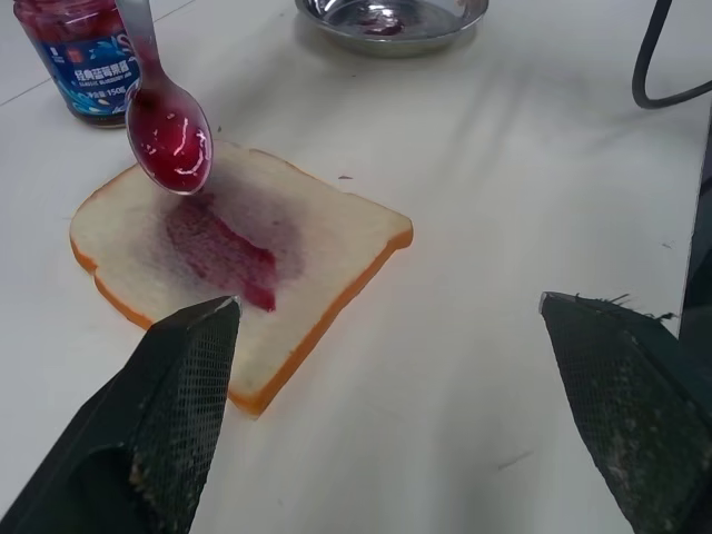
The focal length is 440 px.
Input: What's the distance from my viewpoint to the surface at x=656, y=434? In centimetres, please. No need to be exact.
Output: 6 centimetres
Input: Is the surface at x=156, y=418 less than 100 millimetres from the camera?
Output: Yes
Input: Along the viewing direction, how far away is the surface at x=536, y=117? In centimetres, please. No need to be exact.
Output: 26 centimetres
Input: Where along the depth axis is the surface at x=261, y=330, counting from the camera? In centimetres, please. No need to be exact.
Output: 17 centimetres
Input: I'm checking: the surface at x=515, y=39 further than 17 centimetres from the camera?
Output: Yes
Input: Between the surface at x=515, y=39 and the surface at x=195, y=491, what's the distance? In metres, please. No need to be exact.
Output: 0.36 metres
